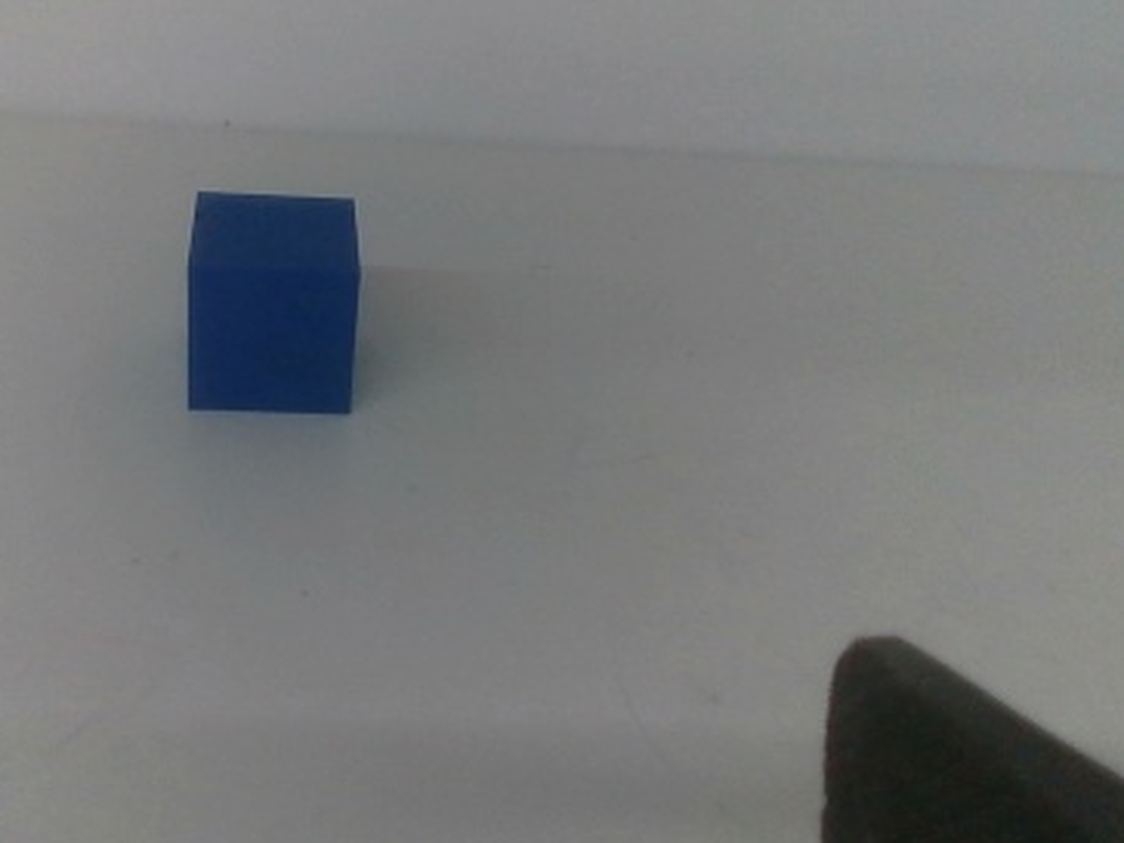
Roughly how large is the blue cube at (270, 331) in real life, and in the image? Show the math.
True size ~ 6.9 cm
Edges: (267, 412), (277, 197)
Apparent size = sqrt((277 - 267)**2 + (412 - 197)**2) = 215 px
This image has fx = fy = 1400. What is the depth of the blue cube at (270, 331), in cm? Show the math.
Distance from the camera = focal length * true size / apparent size = 1400 * 6.9 / 215 = 44.9 cm
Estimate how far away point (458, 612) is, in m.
0.363
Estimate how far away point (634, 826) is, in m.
0.306
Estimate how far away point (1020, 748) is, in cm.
9.5
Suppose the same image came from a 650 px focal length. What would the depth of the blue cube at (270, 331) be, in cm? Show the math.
Distance from the camera = focal length * true size / apparent size = 650 * 6.9 / 215 = 20.9 cm
